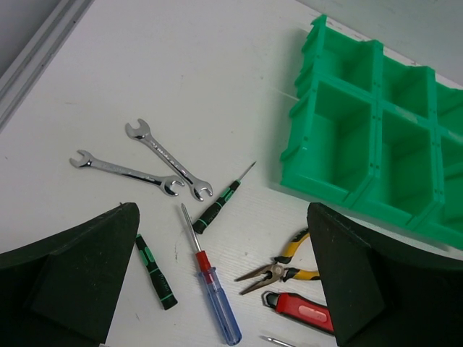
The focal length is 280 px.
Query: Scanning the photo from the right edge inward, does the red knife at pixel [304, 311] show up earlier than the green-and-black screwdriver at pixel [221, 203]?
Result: yes
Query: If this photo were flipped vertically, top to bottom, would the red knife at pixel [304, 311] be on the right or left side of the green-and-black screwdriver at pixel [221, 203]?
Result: right
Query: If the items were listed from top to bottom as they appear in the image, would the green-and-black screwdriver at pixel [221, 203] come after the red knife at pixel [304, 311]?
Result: no
